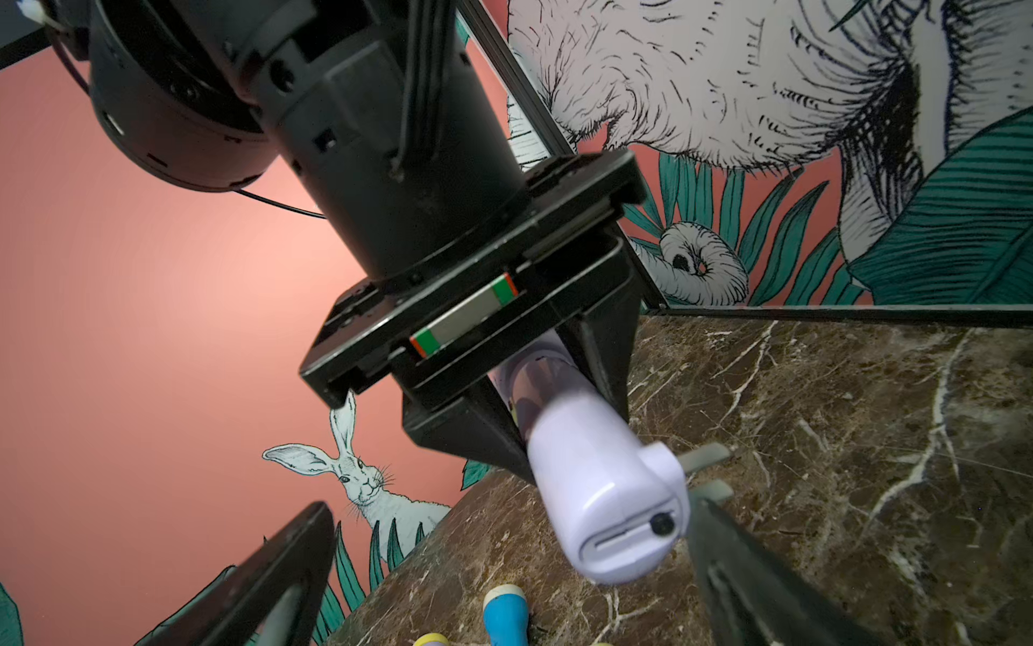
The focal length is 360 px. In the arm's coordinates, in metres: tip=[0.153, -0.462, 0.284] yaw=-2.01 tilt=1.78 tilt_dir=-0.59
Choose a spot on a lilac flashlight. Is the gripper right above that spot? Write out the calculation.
Lilac flashlight: pixel (592, 481)
Where the gripper would land: (508, 518)
Gap right in the picture ≈ 0.024 m
Gap up in the picture ≈ 0.001 m
Picture right, in the arm's axes = (cos(yaw), sin(yaw)) = (cos(-2.01), sin(-2.01)) = (-0.425, -0.905)
Picture up, in the arm's axes = (-sin(yaw), cos(yaw)) = (0.905, -0.425)
Move = gap right · picture right + gap up · picture up = 0.024 · (-0.425, -0.905) + 0.001 · (0.905, -0.425) = (-0.009, -0.022) m
New position = tip + move = (0.153, -0.462) + (-0.009, -0.022) = (0.144, -0.484) m
Distance to move = √((-0.009)² + (-0.022)²) = 0.024 m
Lined up (within 0.02 m)? 0.024 ≥ 0.02, so no
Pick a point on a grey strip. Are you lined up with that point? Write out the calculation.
Grey strip: pixel (463, 317)
Where the gripper would land: (508, 518)
Gap right in the picture ≈ 0.020 m (measured parallel to the ground, though from here the point appears left of the landing spot)
Gap up in the picture ≈ 0.007 m
Picture right, in the arm's axes = (cos(yaw), sin(yaw)) = (cos(-2.01), sin(-2.01)) = (-0.425, -0.905)
Picture up, in the arm's axes = (-sin(yaw), cos(yaw)) = (0.905, -0.425)
Move = gap right · picture right + gap up · picture up = 0.020 · (-0.425, -0.905) + 0.007 · (0.905, -0.425) = (-0.002, -0.021) m
New position = tip + move = (0.153, -0.462) + (-0.002, -0.021) = (0.151, -0.483) m
Distance to move = √((-0.002)² + (-0.021)²) = 0.021 m
Lined up (within 0.02 m)? 0.021 ≥ 0.02, so no
